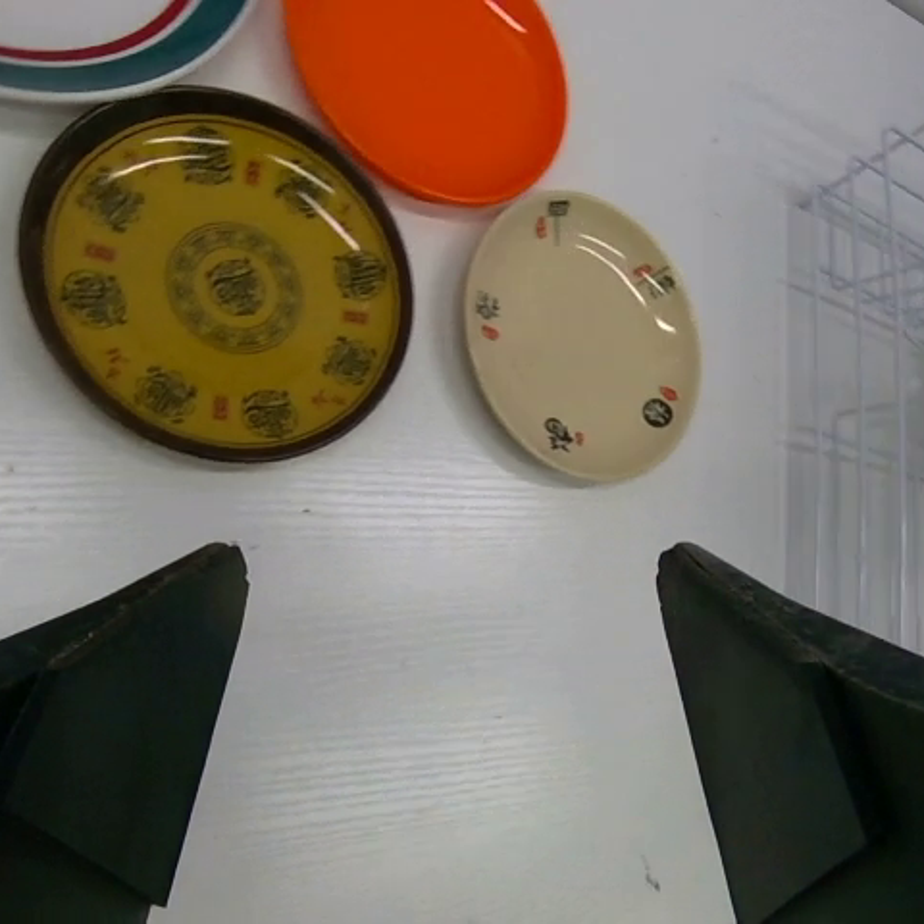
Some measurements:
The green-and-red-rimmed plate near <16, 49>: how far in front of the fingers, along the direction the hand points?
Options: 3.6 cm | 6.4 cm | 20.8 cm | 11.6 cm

20.8 cm

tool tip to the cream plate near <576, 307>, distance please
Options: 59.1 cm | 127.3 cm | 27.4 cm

27.4 cm

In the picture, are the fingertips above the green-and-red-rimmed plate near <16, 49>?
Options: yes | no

no

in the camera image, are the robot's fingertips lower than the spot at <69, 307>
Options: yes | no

yes

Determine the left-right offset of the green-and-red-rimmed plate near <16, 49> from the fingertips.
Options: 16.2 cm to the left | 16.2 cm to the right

16.2 cm to the left

